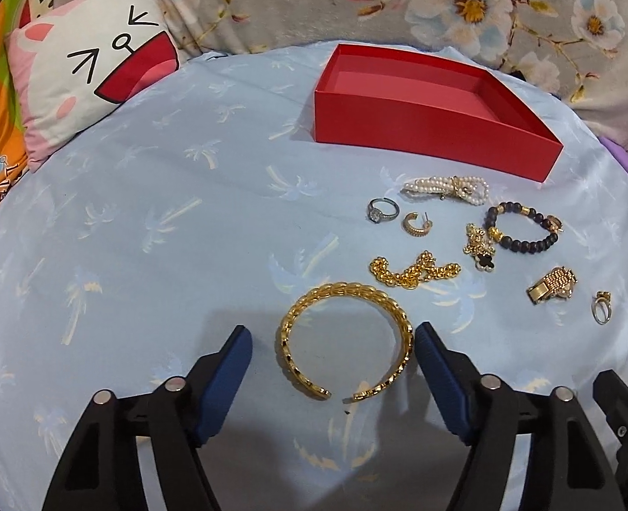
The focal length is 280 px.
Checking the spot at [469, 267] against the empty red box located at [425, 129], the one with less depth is the spot at [469, 267].
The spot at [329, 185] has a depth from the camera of 19.1 cm.
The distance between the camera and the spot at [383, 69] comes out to 35.0 cm.
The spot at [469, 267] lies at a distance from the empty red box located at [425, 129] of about 12.4 cm.
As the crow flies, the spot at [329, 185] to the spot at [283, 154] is 5.8 cm.
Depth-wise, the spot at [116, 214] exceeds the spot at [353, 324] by 5.1 cm.
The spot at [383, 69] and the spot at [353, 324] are 40.0 cm apart.
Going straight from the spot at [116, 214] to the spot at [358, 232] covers 18.7 cm.
